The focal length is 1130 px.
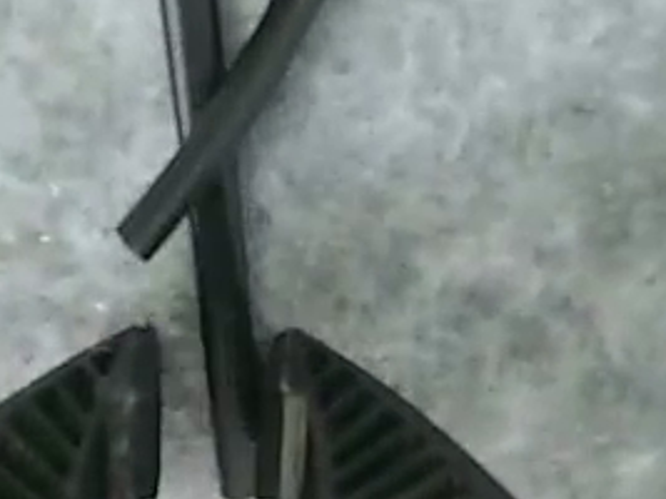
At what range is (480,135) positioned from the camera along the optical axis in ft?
0.393

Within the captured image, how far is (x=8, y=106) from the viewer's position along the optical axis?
113 mm

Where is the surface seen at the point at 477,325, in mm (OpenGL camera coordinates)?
(16, -8, -128)

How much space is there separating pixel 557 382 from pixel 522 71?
0.037 metres

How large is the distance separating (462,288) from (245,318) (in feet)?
0.079

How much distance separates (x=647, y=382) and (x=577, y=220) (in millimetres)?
22

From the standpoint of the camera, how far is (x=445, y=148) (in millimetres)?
120

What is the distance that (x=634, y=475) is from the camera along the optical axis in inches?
5.45

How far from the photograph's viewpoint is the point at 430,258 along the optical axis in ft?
0.408

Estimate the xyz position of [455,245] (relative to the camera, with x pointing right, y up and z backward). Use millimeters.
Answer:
(13, 0, -124)

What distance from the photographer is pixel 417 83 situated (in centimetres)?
11.7

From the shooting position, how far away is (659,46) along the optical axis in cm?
11.8

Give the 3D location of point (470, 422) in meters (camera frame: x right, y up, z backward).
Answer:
(0.015, -0.020, -0.133)

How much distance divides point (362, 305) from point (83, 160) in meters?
0.034

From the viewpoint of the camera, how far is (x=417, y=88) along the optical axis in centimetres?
11.7

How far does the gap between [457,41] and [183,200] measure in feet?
0.105

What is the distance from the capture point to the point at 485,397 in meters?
0.132

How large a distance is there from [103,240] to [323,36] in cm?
3.2
